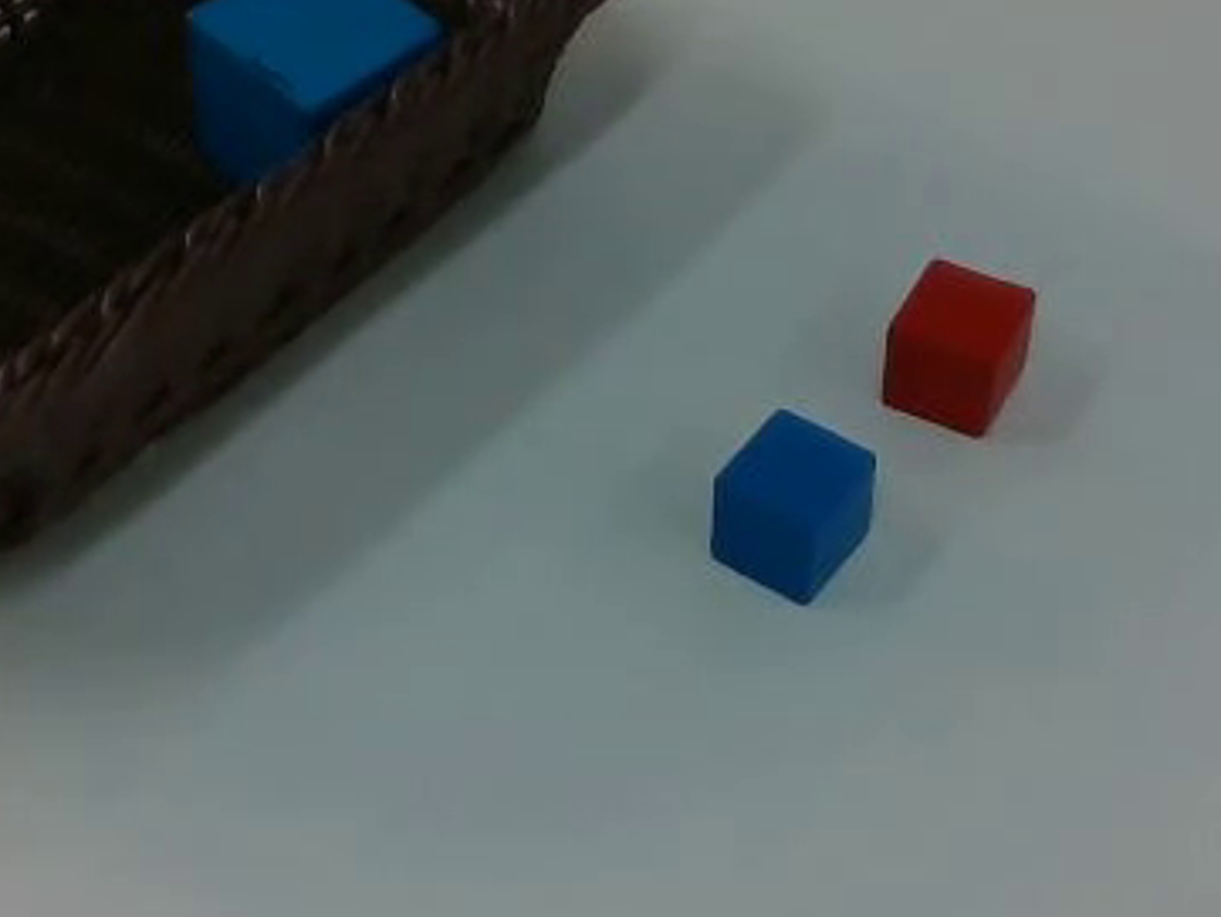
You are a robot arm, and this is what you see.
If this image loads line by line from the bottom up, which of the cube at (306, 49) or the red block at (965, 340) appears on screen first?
the red block
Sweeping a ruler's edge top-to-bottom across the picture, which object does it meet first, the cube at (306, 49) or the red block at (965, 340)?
the cube
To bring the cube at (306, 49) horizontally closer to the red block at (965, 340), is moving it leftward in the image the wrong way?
yes
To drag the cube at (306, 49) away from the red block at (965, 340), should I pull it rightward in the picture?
no
